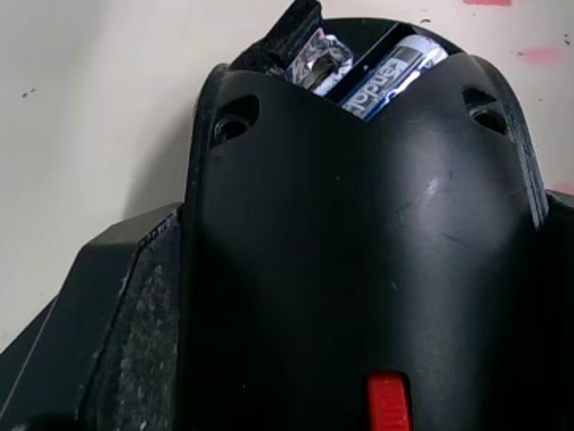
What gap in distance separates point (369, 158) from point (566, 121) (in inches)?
2.32

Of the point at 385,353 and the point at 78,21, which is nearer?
the point at 385,353

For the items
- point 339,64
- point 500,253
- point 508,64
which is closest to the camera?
point 500,253

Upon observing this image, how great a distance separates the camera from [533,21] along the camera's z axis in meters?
0.14

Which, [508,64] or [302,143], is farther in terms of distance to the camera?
[508,64]

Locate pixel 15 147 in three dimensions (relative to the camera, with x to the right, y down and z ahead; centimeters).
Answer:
(-5.7, -1.4, 13.2)

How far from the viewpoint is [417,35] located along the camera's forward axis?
0.11 metres

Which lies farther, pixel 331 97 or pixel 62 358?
pixel 331 97

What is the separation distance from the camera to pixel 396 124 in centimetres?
9.4

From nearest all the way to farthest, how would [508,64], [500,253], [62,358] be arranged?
[62,358]
[500,253]
[508,64]

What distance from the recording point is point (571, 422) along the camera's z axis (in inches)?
3.22

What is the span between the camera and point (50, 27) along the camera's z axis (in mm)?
148

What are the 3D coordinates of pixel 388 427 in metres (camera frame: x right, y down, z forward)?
(0.012, 0.024, 0.073)

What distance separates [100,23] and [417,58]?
8.2 cm

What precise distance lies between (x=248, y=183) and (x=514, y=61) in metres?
0.07

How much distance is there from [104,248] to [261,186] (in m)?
0.03

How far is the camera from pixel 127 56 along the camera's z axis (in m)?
0.14

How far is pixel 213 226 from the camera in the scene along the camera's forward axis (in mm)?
93

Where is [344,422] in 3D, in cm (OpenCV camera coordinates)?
(0.7, 2.4, 7.6)

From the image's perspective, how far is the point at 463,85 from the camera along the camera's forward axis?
0.337 ft

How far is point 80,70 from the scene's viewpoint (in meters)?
0.14

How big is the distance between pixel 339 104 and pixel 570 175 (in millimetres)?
53
